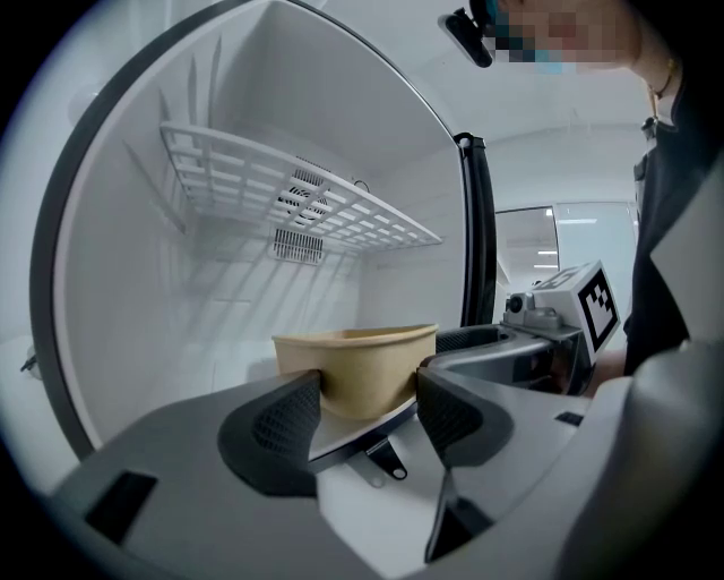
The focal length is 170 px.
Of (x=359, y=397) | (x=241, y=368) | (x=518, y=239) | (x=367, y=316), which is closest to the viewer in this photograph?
(x=359, y=397)

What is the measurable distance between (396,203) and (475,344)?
1.031ft

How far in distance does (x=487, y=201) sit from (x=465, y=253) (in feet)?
0.350

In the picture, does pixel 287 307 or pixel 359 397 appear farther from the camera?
pixel 287 307

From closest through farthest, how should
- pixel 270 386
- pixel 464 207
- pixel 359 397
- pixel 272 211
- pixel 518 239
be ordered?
pixel 270 386, pixel 359 397, pixel 272 211, pixel 464 207, pixel 518 239

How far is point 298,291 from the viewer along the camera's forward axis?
11.44 inches

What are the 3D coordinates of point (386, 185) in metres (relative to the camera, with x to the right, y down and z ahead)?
(0.051, -0.248, 0.366)

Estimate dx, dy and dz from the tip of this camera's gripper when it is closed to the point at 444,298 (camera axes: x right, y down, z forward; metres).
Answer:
(0.125, -0.038, 0.160)

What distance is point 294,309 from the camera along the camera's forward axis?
0.287m

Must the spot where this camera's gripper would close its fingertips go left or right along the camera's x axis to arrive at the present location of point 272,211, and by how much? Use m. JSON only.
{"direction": "left", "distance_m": 0.131}

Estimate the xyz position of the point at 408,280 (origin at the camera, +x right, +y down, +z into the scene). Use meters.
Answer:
(0.085, -0.017, 0.320)

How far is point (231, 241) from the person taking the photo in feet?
0.699

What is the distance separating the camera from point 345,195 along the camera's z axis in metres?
0.340

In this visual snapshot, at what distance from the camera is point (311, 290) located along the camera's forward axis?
1.009 feet

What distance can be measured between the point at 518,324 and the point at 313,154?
42.7 centimetres

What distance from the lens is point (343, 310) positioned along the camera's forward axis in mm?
357

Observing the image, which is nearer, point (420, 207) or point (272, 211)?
point (272, 211)

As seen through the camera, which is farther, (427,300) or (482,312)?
(427,300)

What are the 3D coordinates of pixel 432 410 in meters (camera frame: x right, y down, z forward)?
(0.034, 0.060, 0.071)

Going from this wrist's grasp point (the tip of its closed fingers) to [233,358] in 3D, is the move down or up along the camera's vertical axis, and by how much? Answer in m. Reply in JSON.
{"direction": "down", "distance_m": 0.055}

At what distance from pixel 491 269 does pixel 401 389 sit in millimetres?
257

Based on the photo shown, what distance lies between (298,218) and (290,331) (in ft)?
0.619

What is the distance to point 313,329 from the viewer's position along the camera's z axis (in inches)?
12.29

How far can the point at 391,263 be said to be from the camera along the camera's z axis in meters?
0.351

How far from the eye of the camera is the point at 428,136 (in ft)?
0.784

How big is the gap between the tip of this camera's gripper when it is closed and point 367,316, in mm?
272

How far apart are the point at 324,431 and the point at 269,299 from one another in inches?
8.31
